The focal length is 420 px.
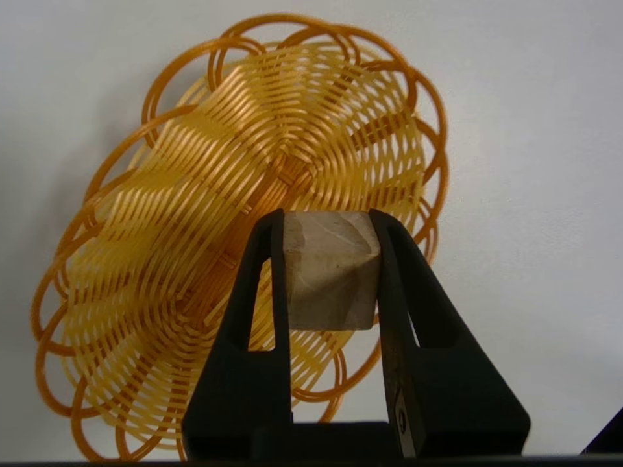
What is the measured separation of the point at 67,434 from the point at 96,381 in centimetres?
7.1

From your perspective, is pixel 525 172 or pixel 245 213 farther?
pixel 525 172

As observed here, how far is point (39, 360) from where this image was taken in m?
0.140

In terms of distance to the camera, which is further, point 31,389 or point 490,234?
point 490,234

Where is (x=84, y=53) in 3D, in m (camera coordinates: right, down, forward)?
(-0.101, -0.080, 0.181)

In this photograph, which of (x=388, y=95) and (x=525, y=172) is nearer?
(x=388, y=95)

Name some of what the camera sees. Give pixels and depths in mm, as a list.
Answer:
- yellow basket (188,214): 171 mm

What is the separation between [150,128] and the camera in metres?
0.148

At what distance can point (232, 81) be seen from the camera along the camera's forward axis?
0.154 m

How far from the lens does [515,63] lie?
223 millimetres

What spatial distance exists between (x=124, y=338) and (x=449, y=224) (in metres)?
0.170

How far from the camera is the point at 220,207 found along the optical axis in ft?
0.580

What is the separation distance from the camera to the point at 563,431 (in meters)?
0.269

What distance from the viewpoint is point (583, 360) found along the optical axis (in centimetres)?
26.3

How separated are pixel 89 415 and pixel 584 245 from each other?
0.883 ft

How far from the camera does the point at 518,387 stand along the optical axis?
0.841 feet

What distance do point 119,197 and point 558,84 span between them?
22.8 cm

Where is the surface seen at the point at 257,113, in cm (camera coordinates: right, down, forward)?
(-2.2, -4.8, 16.6)
